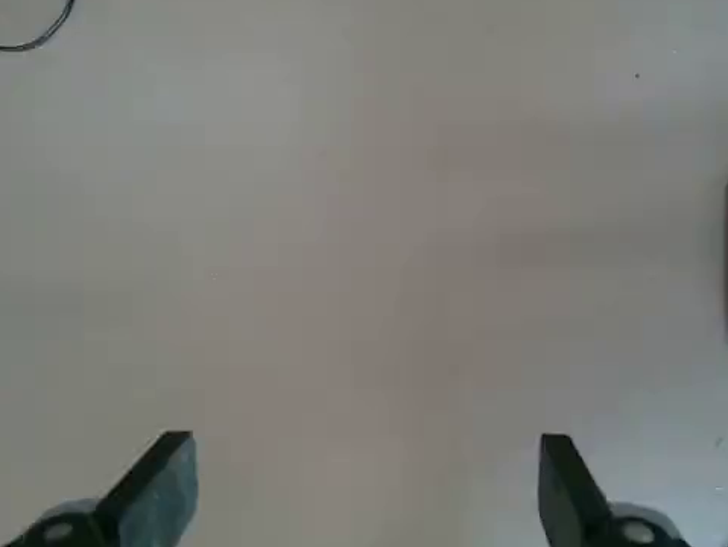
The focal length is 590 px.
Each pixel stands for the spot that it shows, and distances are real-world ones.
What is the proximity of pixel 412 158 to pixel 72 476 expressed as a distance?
0.508 metres

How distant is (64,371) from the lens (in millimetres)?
641

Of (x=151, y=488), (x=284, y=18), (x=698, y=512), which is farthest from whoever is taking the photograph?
(x=698, y=512)

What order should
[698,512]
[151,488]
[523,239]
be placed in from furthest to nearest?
[698,512] > [523,239] > [151,488]

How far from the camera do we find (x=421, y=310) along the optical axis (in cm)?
59.8

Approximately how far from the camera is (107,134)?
57.4 centimetres

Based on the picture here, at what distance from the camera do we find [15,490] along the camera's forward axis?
683 millimetres

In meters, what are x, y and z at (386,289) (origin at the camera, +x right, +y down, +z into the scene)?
(0.024, 0.016, 0.594)

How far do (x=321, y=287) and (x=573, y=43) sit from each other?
1.099 feet

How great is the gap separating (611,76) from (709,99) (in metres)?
0.096

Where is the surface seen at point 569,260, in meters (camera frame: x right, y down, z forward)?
(0.204, -0.013, 0.574)

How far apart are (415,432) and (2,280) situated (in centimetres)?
45.2

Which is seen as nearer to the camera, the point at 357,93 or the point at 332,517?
the point at 357,93

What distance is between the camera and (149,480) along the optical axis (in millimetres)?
121

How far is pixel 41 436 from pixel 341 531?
34.1 centimetres

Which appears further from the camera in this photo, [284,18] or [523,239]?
[523,239]

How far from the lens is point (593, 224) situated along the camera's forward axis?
0.563 m

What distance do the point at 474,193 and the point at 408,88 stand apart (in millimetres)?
118

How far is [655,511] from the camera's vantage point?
637 mm

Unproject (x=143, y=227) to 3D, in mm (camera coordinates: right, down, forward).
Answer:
(-217, -46, 595)

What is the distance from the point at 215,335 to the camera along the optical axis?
619 millimetres

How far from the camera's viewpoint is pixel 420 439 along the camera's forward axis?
63.5cm

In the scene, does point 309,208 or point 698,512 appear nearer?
point 309,208
